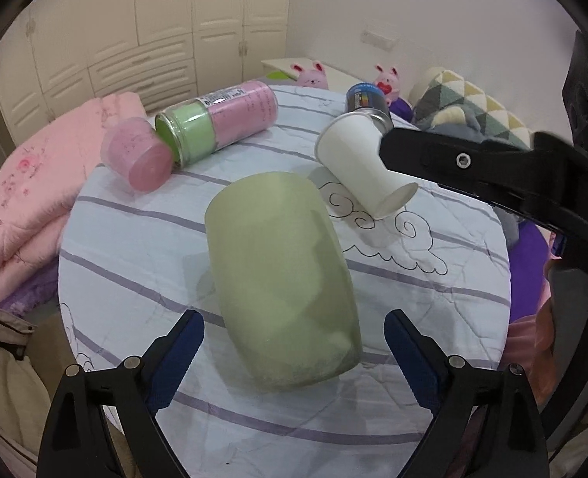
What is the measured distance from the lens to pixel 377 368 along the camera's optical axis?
0.14 meters

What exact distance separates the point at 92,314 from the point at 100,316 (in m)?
0.01

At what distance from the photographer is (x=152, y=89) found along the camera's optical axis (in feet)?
4.21

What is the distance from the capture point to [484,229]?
23.0 cm

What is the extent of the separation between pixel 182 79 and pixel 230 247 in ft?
6.35

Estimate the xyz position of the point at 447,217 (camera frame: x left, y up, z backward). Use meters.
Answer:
(-0.173, 0.026, -0.231)

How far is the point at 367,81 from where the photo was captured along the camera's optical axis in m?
1.19

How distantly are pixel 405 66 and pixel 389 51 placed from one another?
13.9 centimetres

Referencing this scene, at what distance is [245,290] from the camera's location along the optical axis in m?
0.11

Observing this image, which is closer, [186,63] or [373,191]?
[373,191]

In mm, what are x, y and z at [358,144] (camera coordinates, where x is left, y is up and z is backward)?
(-56, 83, -193)

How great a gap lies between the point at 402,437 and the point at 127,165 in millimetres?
312

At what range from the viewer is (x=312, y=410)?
0.392 feet

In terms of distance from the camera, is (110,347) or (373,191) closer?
(110,347)

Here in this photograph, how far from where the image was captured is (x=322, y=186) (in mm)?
234

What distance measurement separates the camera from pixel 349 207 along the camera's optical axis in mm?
222

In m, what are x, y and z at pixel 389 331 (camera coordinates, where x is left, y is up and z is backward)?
(-0.048, -0.046, -0.106)

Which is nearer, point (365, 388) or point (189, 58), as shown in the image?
point (365, 388)

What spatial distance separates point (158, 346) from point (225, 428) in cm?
7.8

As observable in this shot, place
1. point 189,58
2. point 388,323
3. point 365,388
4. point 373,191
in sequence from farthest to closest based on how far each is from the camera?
point 189,58, point 373,191, point 365,388, point 388,323

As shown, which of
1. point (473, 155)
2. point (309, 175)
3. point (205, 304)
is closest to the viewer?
point (473, 155)

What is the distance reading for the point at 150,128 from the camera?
19.5 cm

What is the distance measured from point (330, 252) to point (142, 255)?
15.2cm
